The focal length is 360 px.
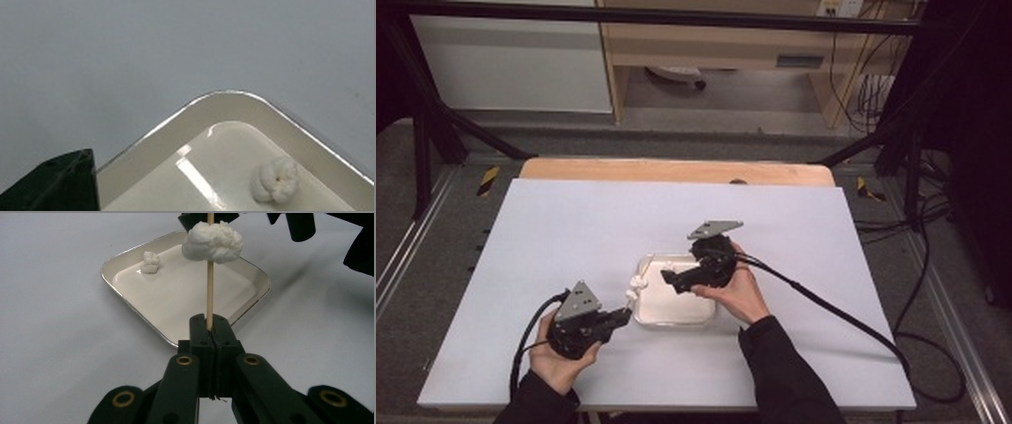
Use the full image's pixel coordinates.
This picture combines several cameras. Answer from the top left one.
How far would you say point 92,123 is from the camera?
22.1cm

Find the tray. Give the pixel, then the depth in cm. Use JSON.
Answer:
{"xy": [229, 97], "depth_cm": 18.8}

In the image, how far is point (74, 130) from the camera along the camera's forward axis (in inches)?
8.70

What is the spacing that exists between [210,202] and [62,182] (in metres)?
0.104

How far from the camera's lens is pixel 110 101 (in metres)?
0.229

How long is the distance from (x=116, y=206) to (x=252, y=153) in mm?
74

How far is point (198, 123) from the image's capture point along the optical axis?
193 millimetres

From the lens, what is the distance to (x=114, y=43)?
10.40 inches

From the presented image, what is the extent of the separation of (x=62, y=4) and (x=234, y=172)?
21.5 centimetres

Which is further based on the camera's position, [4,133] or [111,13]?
[111,13]

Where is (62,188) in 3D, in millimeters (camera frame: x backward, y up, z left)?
(-76, -17, 25)

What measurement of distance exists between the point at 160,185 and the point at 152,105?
0.184 feet

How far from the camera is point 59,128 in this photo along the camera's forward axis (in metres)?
0.224

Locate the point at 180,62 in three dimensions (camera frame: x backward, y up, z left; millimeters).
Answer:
(-237, 27, 3)

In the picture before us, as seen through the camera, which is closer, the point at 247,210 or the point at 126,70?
the point at 247,210

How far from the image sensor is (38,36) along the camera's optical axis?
289 mm

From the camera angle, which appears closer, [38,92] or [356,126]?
[356,126]

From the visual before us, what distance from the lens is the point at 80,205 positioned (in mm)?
81
